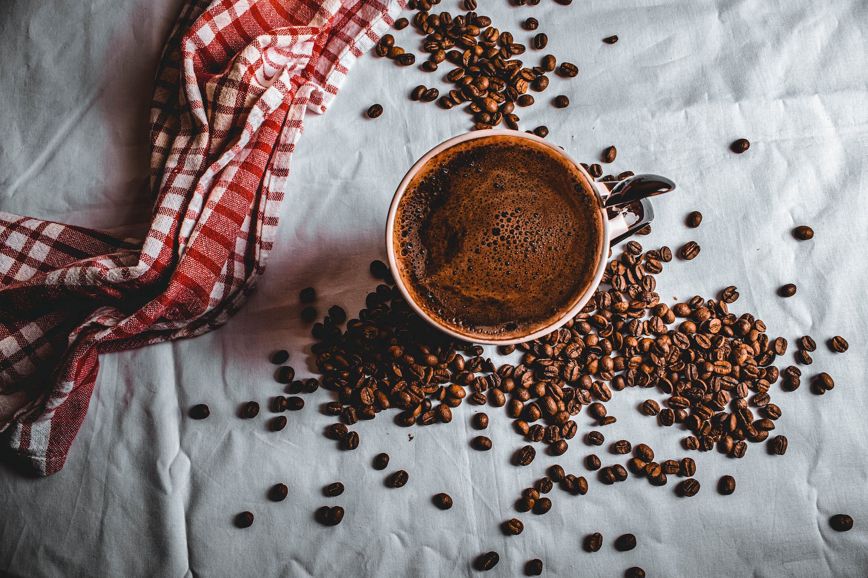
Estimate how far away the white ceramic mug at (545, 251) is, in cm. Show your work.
Endpoints: (396, 191), (673, 189)
Physical size ≈ 13.3 cm
Apparent size = sqrt((673 - 396)^2 + (191 - 189)^2) = 277 px
Focal length ≈ 1210 px
Depth = focal length * physical size / apparent size = 1210 * 13.3 / 277 = 58.1 cm
